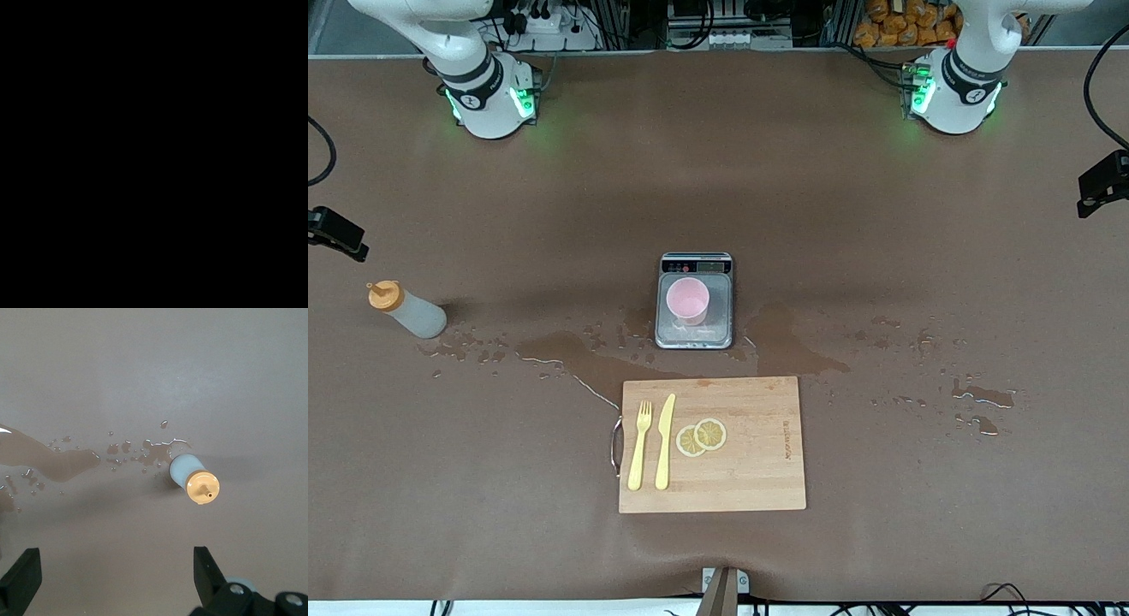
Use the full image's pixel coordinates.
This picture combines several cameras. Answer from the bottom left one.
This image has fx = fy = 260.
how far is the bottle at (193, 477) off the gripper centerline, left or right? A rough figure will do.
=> Right by 107 mm.
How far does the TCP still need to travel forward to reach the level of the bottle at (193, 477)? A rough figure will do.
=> 254 mm.
